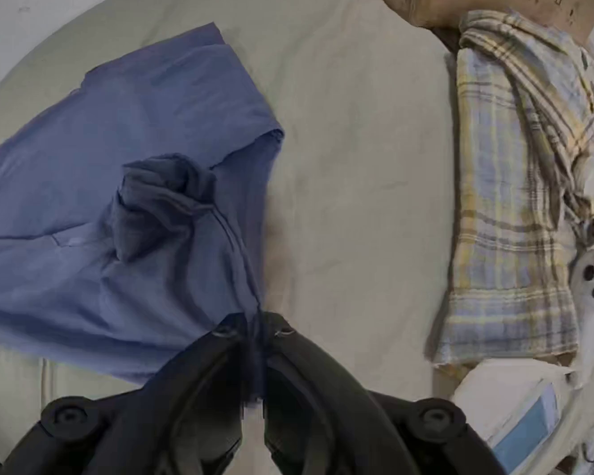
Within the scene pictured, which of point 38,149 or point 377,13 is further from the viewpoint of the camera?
point 377,13

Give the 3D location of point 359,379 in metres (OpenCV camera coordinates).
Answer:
(0.042, 0.091, 0.146)

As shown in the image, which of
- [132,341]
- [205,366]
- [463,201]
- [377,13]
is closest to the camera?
[205,366]

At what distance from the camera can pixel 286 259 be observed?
16.4 cm

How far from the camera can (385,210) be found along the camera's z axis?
17.0 centimetres

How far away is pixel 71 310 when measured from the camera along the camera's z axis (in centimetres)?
14.2

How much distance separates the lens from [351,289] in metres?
0.159

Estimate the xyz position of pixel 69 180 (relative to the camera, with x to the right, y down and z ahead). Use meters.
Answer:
(-0.217, -0.051, 0.171)

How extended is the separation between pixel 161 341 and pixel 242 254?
0.263 ft

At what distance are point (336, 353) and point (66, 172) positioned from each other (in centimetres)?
28.9

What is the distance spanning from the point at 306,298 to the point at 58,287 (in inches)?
8.00

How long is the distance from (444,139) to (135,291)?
0.264 metres

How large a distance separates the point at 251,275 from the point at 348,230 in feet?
0.228

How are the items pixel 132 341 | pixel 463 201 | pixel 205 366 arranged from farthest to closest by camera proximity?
pixel 463 201
pixel 132 341
pixel 205 366

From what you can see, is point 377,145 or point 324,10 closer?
point 377,145

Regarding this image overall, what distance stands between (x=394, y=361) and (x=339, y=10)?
1.253ft

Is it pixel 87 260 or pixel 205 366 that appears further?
pixel 87 260

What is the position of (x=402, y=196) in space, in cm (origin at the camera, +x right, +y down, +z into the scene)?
(7.6, -2.8, 17.3)

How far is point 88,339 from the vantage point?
141 millimetres

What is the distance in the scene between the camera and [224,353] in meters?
0.076

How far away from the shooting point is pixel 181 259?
6.02 inches

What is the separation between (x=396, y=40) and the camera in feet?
0.719

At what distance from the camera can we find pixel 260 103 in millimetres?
186
